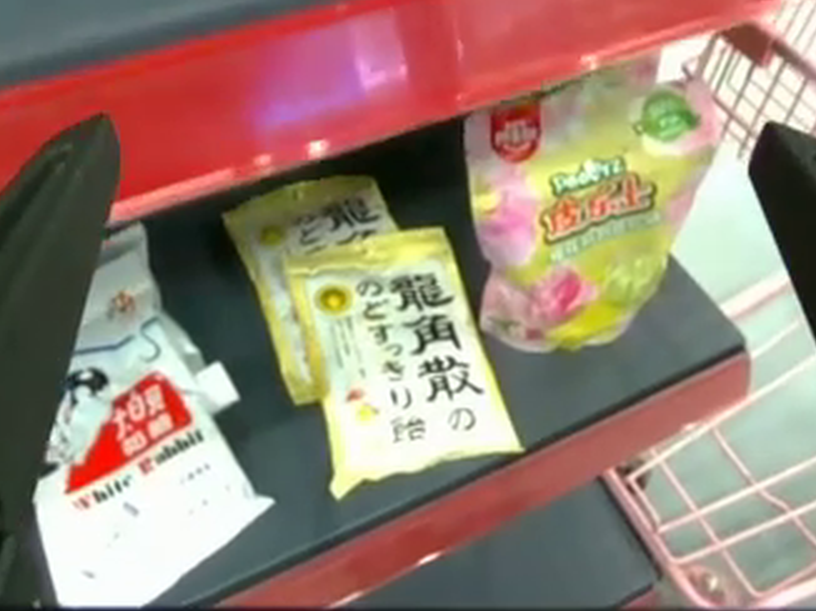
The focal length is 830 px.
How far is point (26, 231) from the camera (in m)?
0.101
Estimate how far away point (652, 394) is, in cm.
60.3
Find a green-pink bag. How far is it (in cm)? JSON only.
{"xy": [596, 221], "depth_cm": 55.7}
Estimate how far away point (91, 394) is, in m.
0.543
